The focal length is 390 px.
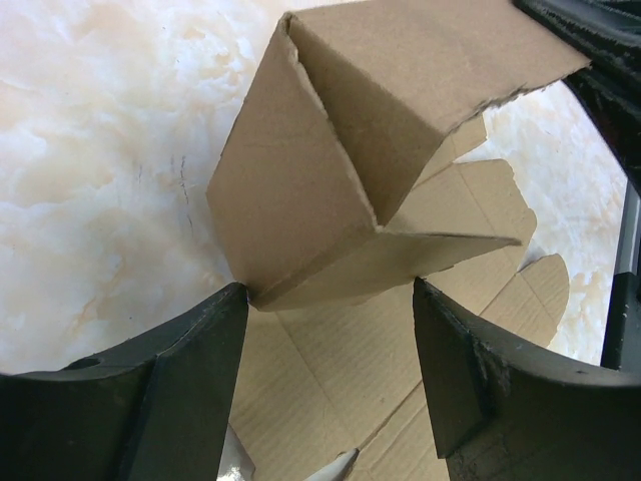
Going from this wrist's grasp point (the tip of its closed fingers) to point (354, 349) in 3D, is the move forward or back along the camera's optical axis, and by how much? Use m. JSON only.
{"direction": "forward", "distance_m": 0.048}

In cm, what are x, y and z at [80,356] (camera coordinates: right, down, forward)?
(-9.0, 4.2, 14.2)

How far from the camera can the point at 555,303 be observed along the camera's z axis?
11.34 inches

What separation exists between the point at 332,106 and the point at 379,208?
0.087 feet

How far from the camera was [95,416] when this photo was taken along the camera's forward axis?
0.06 metres

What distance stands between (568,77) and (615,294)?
29.6cm

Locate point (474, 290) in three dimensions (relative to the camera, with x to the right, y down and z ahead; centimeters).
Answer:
(9.5, 3.1, 24.9)

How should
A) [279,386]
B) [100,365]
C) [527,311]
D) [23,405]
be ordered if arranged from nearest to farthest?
[23,405] → [100,365] → [279,386] → [527,311]

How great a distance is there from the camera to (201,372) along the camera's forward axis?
9.8 centimetres

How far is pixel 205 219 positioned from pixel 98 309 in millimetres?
56

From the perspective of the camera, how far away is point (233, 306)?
0.13 meters

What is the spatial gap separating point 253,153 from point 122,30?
0.396ft

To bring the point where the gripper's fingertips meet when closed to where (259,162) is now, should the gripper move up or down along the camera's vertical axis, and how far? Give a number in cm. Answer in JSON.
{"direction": "up", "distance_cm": 4.3}

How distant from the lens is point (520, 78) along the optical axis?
0.326 feet

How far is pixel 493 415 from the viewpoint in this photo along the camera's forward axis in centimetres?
7.5

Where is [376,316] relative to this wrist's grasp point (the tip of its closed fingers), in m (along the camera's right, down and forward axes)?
(0.026, 0.021, 0.058)

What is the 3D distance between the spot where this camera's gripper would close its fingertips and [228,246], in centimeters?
4.3

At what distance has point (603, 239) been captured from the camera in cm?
35.5

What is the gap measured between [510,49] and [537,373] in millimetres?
92

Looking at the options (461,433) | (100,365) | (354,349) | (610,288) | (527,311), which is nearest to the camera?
(100,365)

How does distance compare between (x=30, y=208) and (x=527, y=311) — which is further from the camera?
(x=527, y=311)

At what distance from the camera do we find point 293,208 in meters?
0.11

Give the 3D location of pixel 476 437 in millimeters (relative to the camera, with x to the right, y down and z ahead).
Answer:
(32, 42, 83)

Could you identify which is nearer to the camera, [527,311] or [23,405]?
[23,405]

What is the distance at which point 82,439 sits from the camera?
2.24 inches

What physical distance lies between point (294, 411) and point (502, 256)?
0.590 feet

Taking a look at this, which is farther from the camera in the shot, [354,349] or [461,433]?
[354,349]
